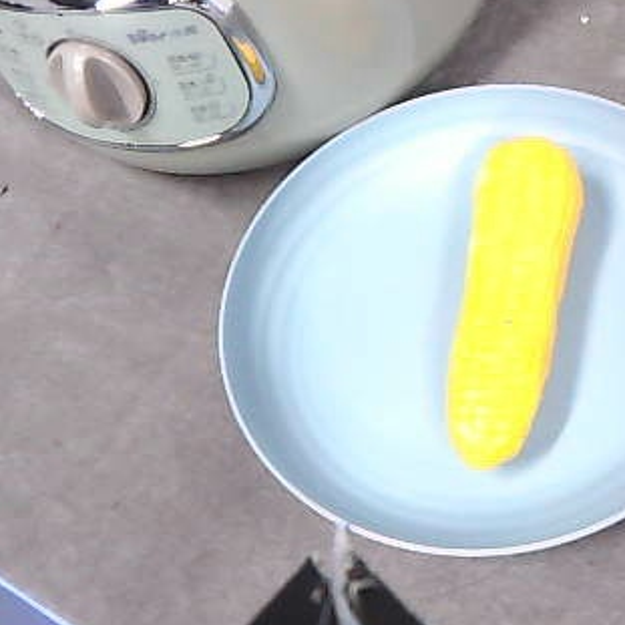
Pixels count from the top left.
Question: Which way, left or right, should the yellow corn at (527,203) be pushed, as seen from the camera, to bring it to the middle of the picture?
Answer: left

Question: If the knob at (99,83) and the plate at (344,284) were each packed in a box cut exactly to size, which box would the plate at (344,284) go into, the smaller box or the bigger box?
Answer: the bigger box

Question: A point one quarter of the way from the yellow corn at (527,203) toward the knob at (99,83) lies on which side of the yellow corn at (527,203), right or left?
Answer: left

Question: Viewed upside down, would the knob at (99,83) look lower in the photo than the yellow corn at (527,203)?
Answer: yes

